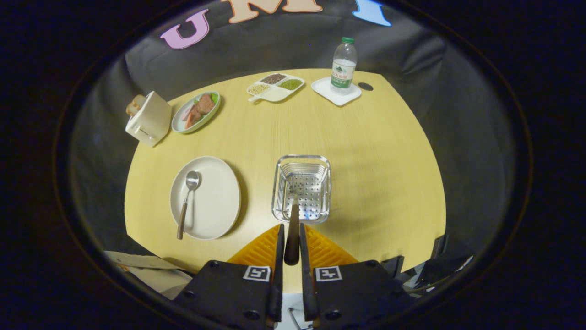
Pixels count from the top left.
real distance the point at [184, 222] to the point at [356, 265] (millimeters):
381
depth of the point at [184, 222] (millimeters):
272
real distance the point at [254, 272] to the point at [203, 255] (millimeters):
343
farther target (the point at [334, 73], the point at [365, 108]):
point at [365, 108]
